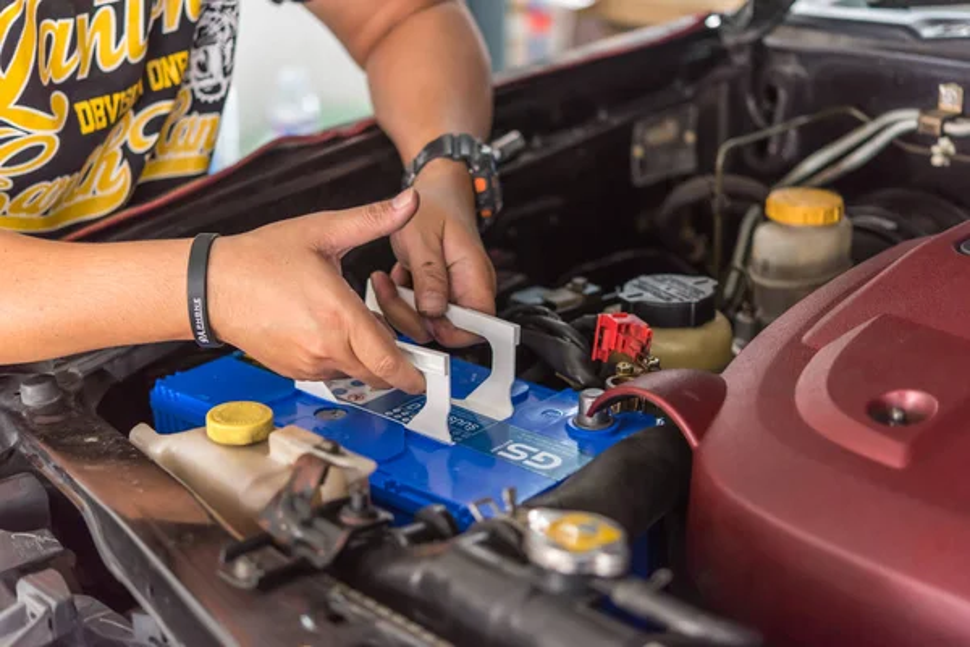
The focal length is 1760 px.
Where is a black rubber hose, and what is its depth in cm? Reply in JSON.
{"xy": [629, 481], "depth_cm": 91.8}
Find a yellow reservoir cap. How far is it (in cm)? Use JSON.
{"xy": [805, 207], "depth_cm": 120.2}
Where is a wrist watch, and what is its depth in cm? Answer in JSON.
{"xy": [472, 162], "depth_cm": 123.8}
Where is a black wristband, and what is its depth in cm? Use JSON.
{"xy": [201, 290], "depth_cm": 98.0}
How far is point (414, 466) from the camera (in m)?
0.964
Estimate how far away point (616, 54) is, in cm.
141.3
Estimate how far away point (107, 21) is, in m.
1.198
